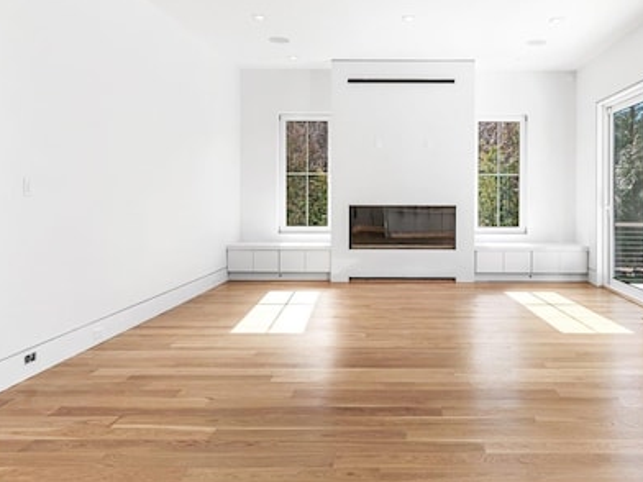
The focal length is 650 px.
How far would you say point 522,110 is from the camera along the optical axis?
853 centimetres

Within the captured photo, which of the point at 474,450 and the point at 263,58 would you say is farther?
the point at 263,58

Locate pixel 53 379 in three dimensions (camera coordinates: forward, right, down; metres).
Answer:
(3.83, -1.48, 0.78)

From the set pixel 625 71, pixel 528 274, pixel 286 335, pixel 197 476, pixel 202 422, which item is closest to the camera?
pixel 197 476

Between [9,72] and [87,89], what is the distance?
0.91 meters

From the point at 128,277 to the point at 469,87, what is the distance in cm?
487

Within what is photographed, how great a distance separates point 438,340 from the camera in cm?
467

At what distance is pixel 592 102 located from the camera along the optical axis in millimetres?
7556

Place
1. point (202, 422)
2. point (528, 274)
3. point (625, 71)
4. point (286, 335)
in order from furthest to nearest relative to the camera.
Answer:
1. point (528, 274)
2. point (625, 71)
3. point (286, 335)
4. point (202, 422)

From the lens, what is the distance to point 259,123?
29.6 feet

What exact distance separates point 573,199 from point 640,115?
91.3 inches

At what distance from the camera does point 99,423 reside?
301 centimetres

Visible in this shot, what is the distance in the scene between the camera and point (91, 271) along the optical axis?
15.4 ft

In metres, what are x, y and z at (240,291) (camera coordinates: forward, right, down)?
(7.70, -0.92, 0.58)

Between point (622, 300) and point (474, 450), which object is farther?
point (622, 300)

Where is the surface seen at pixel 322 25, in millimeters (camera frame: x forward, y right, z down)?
(6499, 23, -2104)

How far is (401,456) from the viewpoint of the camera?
8.07 ft

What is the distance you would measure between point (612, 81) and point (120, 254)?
5242 millimetres

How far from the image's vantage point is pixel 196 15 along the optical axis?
623cm

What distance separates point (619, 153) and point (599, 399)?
4.69 meters

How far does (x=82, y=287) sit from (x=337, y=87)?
469 cm

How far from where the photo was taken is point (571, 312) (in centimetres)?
578
